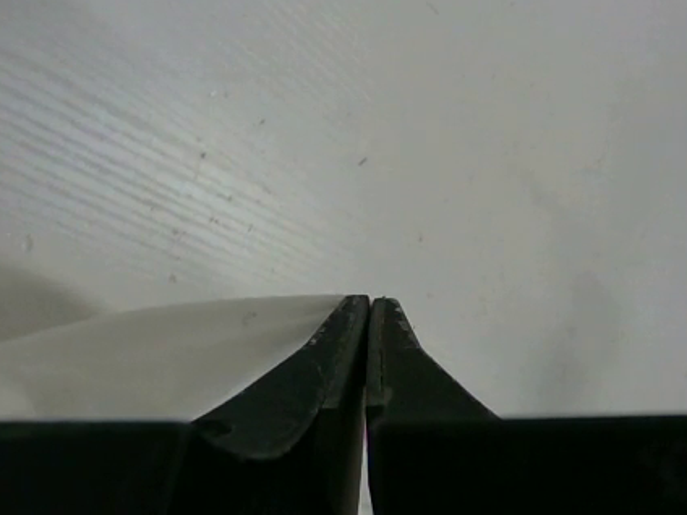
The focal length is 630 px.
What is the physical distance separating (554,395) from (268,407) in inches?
14.84

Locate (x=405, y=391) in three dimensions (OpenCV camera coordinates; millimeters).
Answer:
(9, 19, 89)

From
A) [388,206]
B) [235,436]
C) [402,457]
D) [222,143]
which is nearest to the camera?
[402,457]

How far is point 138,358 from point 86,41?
0.343 feet

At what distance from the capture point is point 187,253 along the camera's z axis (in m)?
0.231

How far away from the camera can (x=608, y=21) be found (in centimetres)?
41.4

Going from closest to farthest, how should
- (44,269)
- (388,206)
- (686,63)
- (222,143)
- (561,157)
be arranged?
(44,269)
(222,143)
(388,206)
(561,157)
(686,63)

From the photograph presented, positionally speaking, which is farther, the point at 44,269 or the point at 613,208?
the point at 613,208

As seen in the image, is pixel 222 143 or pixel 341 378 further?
pixel 222 143

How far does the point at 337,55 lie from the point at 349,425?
205 mm

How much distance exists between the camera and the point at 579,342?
43.6 centimetres

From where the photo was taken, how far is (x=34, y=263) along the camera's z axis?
0.198 m

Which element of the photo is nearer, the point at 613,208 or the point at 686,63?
the point at 613,208

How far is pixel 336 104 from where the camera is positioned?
26.7 cm

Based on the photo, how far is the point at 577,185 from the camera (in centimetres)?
41.0

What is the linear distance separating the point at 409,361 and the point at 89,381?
145mm

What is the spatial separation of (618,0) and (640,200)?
0.152m

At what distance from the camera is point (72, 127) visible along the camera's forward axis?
0.656ft

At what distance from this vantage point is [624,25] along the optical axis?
43.1cm

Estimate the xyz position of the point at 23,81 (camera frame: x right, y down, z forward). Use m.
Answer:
(-0.093, -0.052, 0.189)

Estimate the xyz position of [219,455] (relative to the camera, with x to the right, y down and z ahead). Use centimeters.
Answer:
(-0.8, 1.2, 4.0)

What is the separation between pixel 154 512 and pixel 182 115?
0.678 ft

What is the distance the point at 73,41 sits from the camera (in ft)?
0.645
